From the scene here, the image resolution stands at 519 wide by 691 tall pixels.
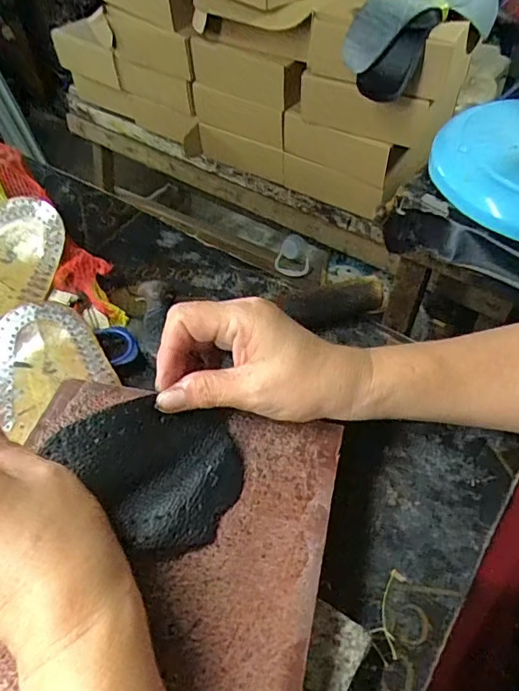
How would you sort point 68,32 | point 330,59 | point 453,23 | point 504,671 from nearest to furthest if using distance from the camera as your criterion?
point 504,671 < point 453,23 < point 330,59 < point 68,32

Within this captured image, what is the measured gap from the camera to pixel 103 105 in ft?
4.07

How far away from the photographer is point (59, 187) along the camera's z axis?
0.53 meters

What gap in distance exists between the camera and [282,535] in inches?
9.80

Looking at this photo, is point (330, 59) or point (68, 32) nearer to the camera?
point (330, 59)

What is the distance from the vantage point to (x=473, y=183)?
0.60 metres

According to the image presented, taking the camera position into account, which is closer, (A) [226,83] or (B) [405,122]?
(B) [405,122]

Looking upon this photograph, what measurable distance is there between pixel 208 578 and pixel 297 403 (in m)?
0.10

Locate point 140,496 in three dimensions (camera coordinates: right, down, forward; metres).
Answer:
(-0.061, 0.079, 0.256)

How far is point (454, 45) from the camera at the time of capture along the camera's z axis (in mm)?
710

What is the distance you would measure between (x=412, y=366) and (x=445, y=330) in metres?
0.79

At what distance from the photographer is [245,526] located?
9.93 inches

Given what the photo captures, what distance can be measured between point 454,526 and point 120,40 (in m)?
1.12

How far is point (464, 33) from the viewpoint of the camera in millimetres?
695

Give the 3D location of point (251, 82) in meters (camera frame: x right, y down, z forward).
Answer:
(-0.012, -0.466, 0.904)

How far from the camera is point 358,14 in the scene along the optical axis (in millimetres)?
735

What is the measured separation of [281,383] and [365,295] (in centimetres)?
14.1

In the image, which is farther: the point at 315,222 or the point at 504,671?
the point at 315,222

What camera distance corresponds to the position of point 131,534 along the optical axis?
242 millimetres

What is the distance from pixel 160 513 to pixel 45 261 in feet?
0.79

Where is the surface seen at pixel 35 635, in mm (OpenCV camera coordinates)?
(-82, 107, 179)

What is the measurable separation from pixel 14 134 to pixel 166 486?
6.478ft

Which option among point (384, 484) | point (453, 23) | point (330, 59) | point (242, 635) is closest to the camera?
point (242, 635)
